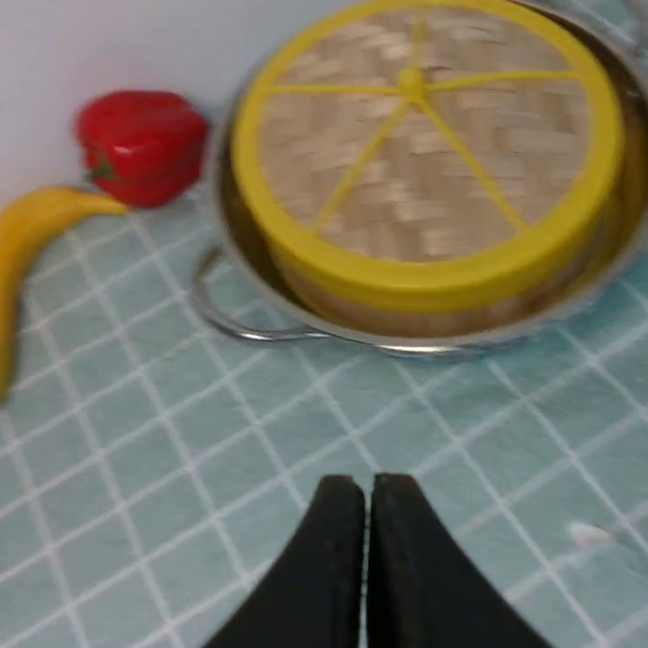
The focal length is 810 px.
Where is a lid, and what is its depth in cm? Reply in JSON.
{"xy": [429, 138], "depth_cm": 42.7}
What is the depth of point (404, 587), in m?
0.09
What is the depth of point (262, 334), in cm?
50.1
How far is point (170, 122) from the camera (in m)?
0.54
